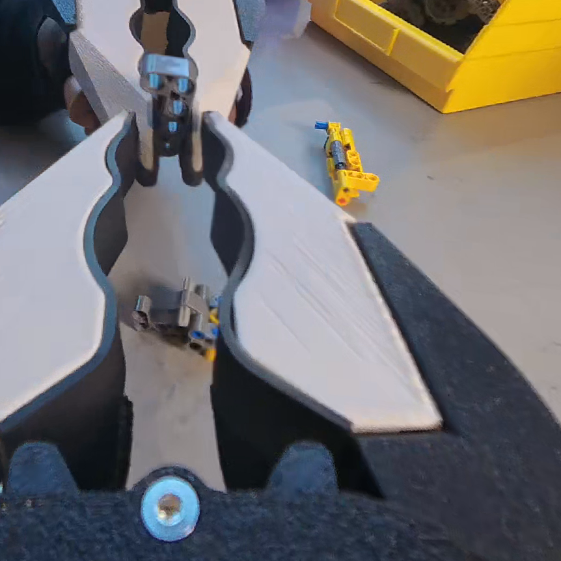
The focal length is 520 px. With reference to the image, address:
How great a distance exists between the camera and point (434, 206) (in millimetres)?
341

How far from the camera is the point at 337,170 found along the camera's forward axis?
0.324 meters

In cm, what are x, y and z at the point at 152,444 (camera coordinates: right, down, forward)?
(-4.9, 5.9, 20.5)

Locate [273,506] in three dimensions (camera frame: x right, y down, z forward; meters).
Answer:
(-0.001, 0.021, 0.059)

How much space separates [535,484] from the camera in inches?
2.75

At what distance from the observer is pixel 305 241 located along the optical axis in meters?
0.094

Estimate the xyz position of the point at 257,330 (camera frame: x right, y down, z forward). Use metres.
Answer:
(-0.004, 0.006, 0.079)

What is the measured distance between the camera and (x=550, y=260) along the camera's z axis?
32.9 centimetres

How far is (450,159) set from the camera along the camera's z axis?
0.381 meters

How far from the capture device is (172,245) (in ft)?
0.889

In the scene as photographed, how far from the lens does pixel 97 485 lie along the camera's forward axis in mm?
191

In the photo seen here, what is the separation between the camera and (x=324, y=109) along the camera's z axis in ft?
1.291
